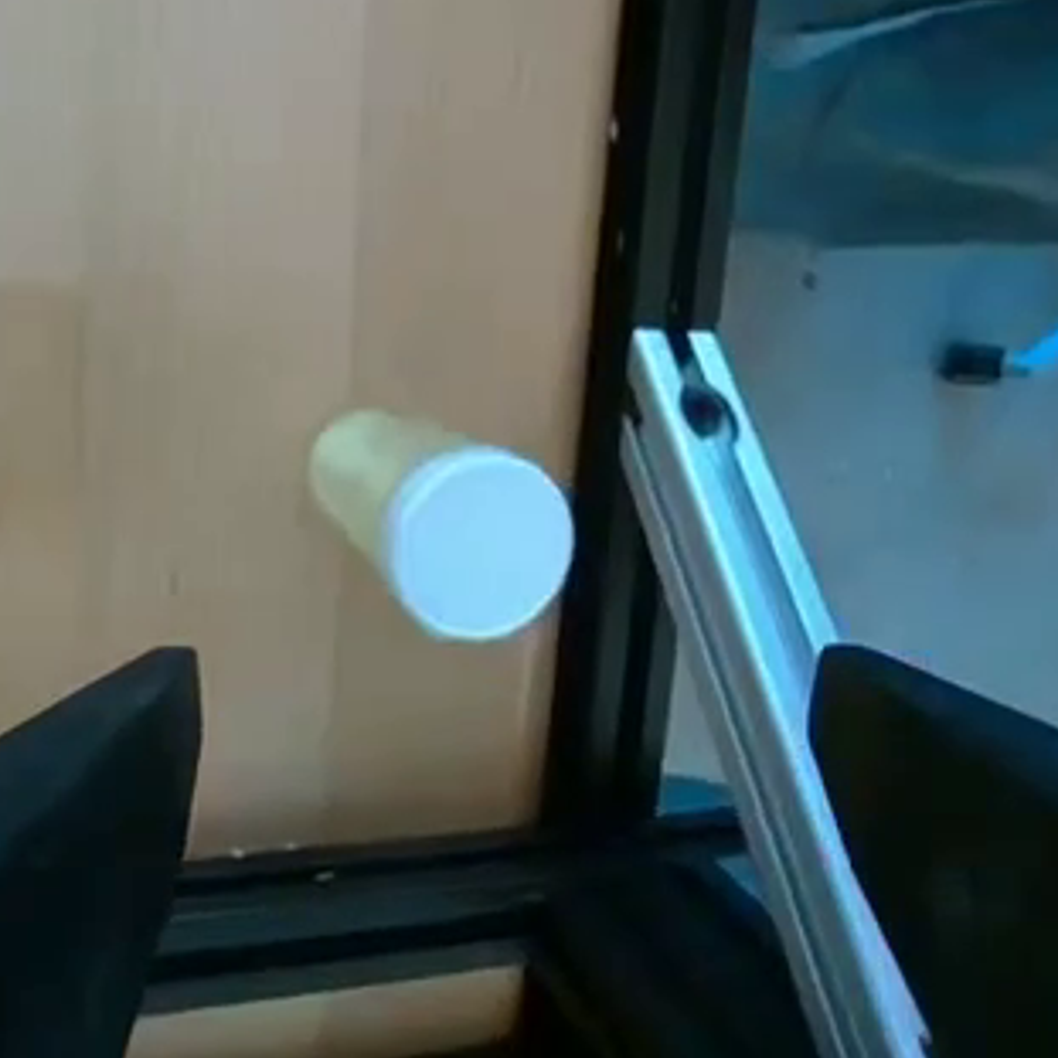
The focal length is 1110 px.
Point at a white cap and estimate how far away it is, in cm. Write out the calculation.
Location: (474, 522)
Edge pixels: (402, 597), (552, 485)
Apparent size = √((552 − 402)² + (597 − 485)²) = 187 px
Actual size ≈ 2.6 cm
Distance = focal length × actual size / apparent size = 1110 × 2.6 / 187 = 15.4 cm
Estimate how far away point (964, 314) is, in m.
1.301
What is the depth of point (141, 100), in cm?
18.5
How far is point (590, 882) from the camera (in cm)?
22.7
